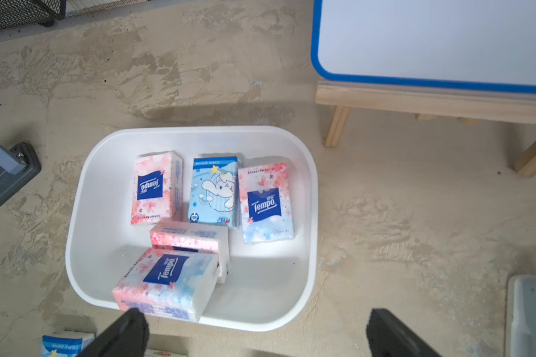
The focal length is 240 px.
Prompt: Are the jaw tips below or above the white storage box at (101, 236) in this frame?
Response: below

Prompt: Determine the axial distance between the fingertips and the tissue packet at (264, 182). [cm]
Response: approximately 16 cm

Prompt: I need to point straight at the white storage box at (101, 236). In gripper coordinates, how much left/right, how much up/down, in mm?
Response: 181 mm to the left, then 82 mm down

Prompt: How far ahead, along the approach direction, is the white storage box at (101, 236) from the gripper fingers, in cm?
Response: approximately 16 cm

